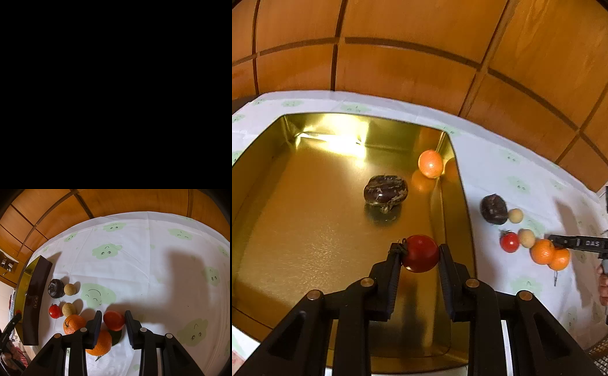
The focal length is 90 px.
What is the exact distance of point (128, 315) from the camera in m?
0.103

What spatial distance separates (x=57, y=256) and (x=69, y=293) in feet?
0.582

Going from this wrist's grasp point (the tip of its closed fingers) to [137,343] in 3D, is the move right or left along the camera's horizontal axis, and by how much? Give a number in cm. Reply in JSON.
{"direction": "right", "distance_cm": 1.9}

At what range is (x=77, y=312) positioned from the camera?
0.490 feet

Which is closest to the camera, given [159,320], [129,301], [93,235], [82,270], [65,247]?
[159,320]

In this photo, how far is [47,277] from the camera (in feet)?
0.708

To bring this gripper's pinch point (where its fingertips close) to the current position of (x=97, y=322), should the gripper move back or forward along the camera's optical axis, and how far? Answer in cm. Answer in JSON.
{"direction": "back", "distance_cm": 4.0}

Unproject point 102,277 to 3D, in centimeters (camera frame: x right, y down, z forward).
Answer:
(-1.9, -2.1, 15.7)

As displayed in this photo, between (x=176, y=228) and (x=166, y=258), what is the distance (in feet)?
0.402

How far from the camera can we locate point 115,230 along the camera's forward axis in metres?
0.193

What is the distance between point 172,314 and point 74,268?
0.698ft

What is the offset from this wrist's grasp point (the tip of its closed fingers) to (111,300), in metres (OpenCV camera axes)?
(-0.004, -0.019, 0.009)

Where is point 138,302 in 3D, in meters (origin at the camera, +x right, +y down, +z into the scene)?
(0.037, 0.019, 0.125)

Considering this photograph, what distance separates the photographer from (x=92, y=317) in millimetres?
138

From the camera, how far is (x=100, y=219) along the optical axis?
0.238 metres

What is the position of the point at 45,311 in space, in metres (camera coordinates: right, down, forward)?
(-0.179, 0.058, 0.177)

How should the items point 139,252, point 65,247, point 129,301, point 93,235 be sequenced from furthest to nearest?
point 65,247 > point 93,235 > point 139,252 > point 129,301

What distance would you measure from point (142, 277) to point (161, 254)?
6.3cm

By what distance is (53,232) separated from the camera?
34.8 cm

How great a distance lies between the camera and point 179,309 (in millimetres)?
101

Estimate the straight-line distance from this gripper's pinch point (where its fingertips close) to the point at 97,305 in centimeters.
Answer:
3.2

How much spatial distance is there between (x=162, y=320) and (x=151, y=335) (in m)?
0.054

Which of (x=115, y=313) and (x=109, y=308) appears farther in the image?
(x=109, y=308)

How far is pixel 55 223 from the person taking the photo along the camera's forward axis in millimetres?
291

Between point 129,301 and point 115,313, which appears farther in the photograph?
point 129,301
